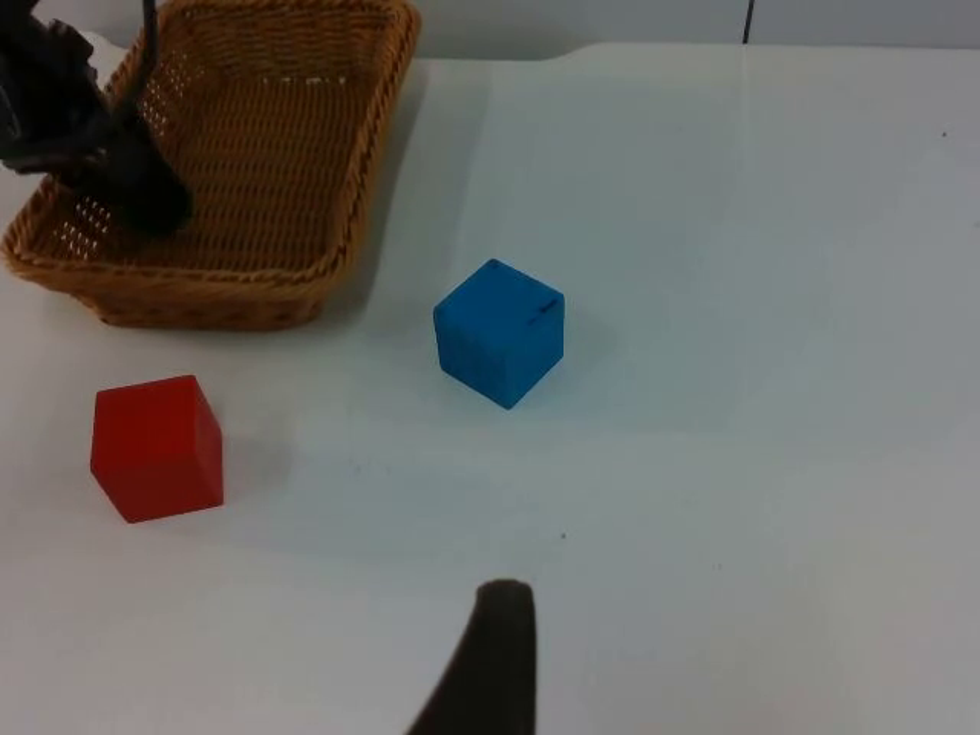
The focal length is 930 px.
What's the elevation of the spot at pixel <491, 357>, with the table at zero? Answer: 3.6 centimeters
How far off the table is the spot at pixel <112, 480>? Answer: 4.2 centimeters
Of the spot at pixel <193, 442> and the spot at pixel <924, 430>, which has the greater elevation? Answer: the spot at pixel <193, 442>
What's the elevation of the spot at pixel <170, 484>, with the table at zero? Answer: 2.9 centimeters
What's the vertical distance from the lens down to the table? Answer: 38.8 centimeters
